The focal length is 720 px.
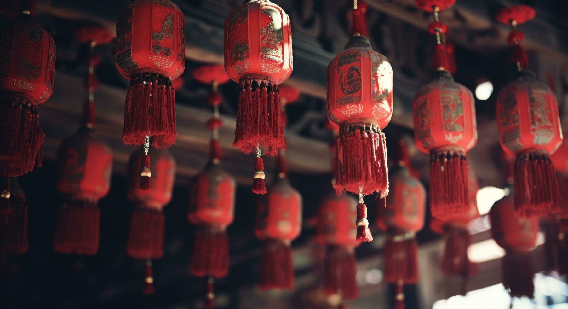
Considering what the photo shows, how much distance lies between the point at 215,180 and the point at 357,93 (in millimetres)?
1546

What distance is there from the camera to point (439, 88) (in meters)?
3.33

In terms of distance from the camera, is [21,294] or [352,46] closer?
[352,46]

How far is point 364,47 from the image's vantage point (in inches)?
117

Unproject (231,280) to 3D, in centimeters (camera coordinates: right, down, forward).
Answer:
(-41, 99, 569)

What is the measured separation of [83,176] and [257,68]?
1.43m

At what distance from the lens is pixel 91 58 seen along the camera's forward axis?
3.90 m

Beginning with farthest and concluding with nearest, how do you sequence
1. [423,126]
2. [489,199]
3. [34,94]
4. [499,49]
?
[489,199], [499,49], [423,126], [34,94]

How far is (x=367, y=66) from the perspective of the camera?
2.89 m

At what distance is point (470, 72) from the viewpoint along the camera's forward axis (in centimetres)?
461

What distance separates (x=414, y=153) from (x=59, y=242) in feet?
8.31

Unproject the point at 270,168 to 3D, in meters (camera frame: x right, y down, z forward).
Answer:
(-0.10, 0.10, 5.40)

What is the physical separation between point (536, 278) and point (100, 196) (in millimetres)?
2709

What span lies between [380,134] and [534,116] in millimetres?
1025

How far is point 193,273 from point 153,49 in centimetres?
171

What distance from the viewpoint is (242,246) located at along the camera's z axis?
566cm

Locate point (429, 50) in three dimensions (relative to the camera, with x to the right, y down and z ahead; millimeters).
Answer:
(946, -673, 4703)

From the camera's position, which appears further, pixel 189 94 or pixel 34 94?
pixel 189 94

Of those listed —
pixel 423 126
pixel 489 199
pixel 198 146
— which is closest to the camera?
pixel 423 126

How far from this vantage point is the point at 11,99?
2.72 metres

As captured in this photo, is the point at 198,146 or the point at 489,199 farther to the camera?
the point at 489,199

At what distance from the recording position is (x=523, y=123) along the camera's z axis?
345 cm

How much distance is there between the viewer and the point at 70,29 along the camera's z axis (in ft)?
12.7
